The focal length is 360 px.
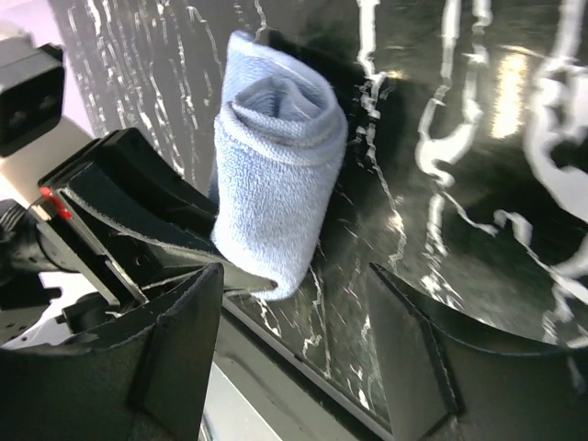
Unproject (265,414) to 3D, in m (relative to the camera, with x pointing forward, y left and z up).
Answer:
(0.412, 0.038, -0.219)

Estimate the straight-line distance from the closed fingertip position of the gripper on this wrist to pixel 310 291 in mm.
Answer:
100

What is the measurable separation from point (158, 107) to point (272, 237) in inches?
9.49

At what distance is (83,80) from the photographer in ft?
1.831

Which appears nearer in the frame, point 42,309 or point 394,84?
point 394,84

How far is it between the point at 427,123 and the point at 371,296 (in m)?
0.069

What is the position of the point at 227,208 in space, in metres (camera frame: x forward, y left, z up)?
(0.170, 0.033, 0.008)

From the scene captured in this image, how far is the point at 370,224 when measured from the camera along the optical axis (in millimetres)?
178

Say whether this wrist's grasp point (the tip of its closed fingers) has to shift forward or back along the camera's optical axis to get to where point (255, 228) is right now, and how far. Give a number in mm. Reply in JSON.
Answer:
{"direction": "forward", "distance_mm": 24}

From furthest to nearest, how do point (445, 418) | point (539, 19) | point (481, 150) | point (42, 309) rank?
point (42, 309) → point (481, 150) → point (539, 19) → point (445, 418)

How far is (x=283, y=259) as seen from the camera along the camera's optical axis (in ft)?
0.620

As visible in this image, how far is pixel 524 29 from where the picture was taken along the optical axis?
0.102 meters

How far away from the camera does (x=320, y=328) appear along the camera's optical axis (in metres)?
0.254

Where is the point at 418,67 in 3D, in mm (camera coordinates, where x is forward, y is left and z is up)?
(130, -44, 57)

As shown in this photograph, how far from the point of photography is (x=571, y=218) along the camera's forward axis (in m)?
0.109

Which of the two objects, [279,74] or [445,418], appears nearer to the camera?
[445,418]

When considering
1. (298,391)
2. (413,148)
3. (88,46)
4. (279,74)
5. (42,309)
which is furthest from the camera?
(88,46)

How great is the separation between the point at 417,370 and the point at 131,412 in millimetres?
63

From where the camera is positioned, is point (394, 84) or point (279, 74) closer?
point (394, 84)

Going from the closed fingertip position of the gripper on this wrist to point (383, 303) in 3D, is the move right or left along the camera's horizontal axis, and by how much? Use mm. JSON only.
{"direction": "right", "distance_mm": 30}

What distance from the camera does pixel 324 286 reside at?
230mm

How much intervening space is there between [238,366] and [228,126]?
1.156 feet

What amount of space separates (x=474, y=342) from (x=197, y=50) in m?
0.255

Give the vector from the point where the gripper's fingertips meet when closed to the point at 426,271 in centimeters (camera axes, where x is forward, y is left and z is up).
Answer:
(1.2, -6.0, -0.2)

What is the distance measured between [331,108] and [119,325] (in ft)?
0.370

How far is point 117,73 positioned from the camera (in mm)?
412

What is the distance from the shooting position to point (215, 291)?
133 millimetres
